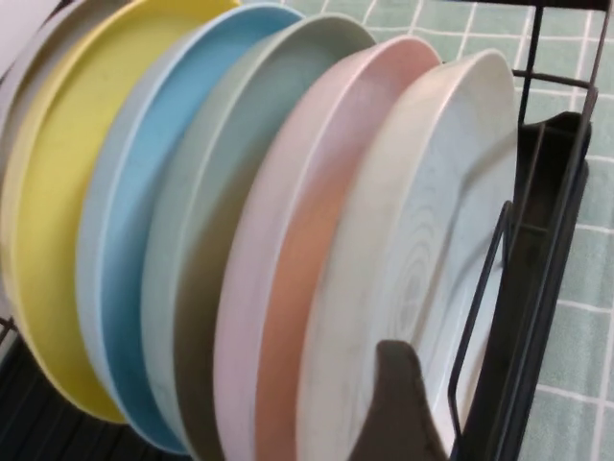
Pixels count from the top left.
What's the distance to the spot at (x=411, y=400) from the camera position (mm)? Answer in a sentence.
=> Relative to the camera, the spot at (x=411, y=400) sits at a depth of 88 millimeters.
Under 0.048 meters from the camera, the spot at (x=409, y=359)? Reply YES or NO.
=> NO.
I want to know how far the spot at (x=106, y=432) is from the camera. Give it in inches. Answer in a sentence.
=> The estimated depth of the spot at (x=106, y=432) from the camera is 13.6 inches.
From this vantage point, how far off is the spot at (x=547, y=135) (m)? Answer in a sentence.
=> The range from the camera to the spot at (x=547, y=135) is 0.380 meters.
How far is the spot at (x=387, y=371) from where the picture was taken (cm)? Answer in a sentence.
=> The depth of the spot at (x=387, y=371) is 9.7 centimeters.
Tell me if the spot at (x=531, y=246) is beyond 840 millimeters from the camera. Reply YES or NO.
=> NO.
